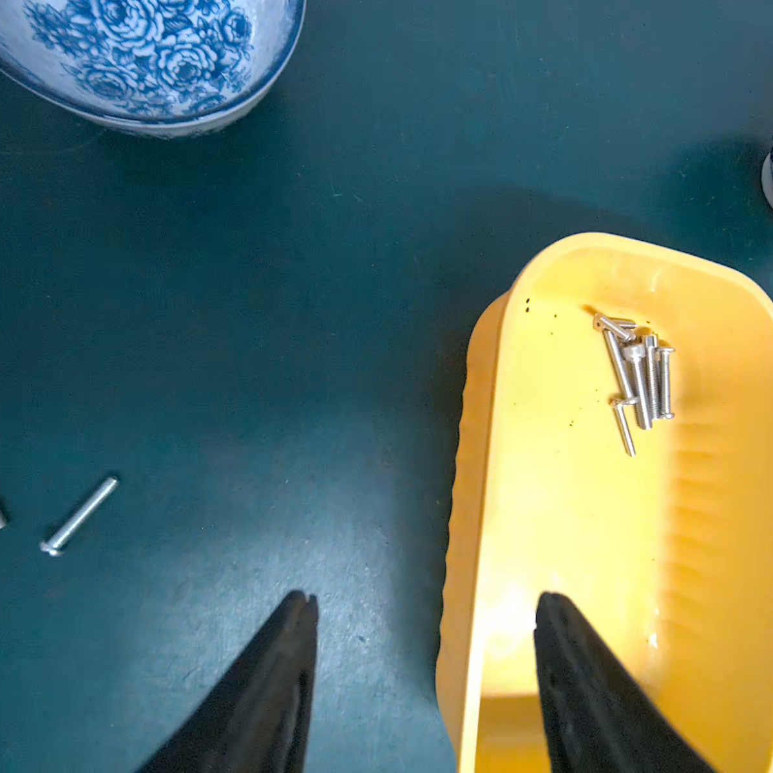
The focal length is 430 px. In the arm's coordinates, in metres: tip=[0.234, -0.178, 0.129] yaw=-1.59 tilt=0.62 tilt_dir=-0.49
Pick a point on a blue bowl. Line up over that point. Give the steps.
Blue bowl: pixel (161, 68)
Spot straight below the gripper: (354, 506)
Offset right in the image ≈ -0.083 m
Offset up in the image ≈ 0.178 m
Image right, in the arm's axes = (cos(yaw), sin(yaw)) = (cos(-1.59), sin(-1.59)) = (-0.019, -1.000)
Image up, in the arm's axes = (-sin(yaw), cos(yaw)) = (1.000, -0.019)
Move = offset right * image right + offset up * image up = -0.083 * (-0.019, -1.000) + 0.178 * (1.000, -0.019) = (0.180, 0.080) m
Goal = tip + move = (0.234, -0.178) + (0.180, 0.080) = (0.414, -0.098) m
Length of the move = sqrt(0.180^2 + 0.080^2) = 0.197 m
Lined up already (within 0.02 m)? 0.197 >= 0.02, so no
